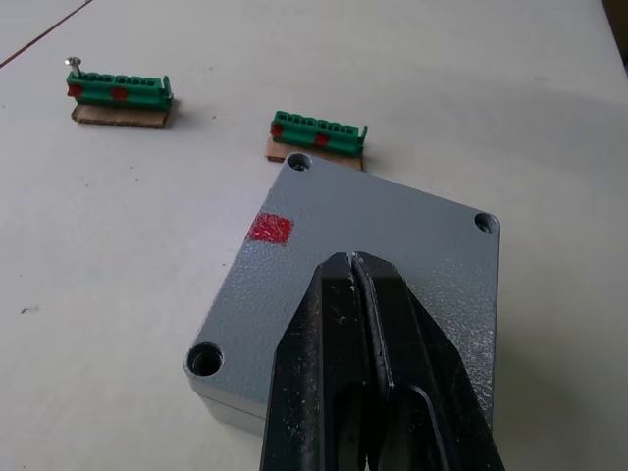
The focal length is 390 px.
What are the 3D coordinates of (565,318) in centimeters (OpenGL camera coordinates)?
(11.1, -3.7, -16.9)

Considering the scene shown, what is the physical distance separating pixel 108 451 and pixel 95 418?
0.038 feet

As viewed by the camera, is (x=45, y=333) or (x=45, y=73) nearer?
(x=45, y=333)

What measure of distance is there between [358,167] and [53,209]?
0.473ft

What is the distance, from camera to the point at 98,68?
8.80 inches

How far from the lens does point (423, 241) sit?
0.116m

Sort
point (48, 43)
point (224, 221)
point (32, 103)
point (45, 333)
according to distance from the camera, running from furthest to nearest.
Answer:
point (48, 43) > point (32, 103) > point (224, 221) > point (45, 333)

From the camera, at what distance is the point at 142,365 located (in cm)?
13.7

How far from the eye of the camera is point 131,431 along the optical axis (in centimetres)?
12.5

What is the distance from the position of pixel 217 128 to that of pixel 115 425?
148mm

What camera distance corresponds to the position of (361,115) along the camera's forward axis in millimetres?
230

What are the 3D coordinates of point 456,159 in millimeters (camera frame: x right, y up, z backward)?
(81, 43, -220)

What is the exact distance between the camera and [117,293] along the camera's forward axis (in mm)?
150

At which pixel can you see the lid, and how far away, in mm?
(384, 245), 114 mm

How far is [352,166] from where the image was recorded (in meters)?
0.202

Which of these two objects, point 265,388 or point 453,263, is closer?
point 265,388

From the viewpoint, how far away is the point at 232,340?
0.093 metres

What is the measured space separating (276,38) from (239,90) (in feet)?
0.206
